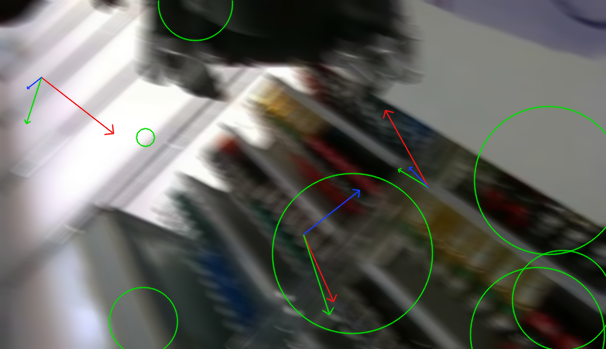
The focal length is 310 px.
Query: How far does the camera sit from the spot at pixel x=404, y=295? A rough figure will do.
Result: 1000 mm
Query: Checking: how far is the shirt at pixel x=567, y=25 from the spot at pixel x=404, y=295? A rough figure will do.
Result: 892 mm
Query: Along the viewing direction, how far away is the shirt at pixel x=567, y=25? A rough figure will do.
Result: 295 mm
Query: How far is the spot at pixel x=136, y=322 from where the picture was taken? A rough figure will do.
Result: 1159 mm
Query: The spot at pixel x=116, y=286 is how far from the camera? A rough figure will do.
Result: 1255 mm
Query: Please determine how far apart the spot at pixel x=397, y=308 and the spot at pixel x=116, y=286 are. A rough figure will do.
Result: 1090 mm
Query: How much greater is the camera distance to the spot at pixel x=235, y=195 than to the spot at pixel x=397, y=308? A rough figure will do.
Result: 430 mm
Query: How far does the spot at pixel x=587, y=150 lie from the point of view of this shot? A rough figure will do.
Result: 382 mm
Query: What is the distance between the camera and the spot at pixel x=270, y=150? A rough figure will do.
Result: 1897 mm
